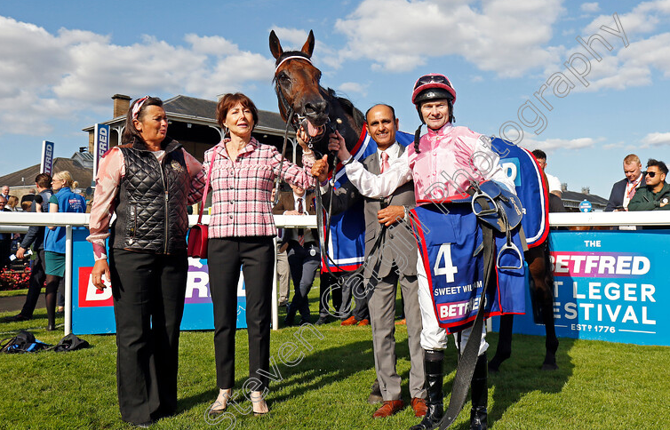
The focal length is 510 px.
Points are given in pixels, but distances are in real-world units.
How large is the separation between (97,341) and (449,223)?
14.7 feet

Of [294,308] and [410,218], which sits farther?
[294,308]

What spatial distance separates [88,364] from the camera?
4.59 meters

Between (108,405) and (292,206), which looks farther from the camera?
(292,206)

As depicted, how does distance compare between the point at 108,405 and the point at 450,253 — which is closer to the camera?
the point at 450,253

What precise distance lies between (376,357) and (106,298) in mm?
3959

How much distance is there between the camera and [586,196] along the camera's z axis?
4785 cm

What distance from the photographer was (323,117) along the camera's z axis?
3207 millimetres

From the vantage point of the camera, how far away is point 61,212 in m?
6.17

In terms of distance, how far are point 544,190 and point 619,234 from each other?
1564mm

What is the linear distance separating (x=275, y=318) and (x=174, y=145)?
3523 millimetres

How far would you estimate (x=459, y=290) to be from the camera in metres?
2.91

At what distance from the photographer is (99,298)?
6.06 meters

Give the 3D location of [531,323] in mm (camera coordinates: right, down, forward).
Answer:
(2447, 1353, 6305)

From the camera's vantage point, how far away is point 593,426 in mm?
3150

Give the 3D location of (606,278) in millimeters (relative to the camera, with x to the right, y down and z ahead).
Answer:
(3053, 714, 5698)

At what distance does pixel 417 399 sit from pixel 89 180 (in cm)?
3936

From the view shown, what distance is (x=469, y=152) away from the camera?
3.01 meters

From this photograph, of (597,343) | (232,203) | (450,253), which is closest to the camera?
(450,253)

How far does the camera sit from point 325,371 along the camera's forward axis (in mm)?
4517

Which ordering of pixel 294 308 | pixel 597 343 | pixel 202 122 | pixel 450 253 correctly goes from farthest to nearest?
pixel 202 122 > pixel 294 308 > pixel 597 343 > pixel 450 253

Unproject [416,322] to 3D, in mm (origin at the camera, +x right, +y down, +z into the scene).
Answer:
(572, 753, 3570)

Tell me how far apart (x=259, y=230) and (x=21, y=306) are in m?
7.28
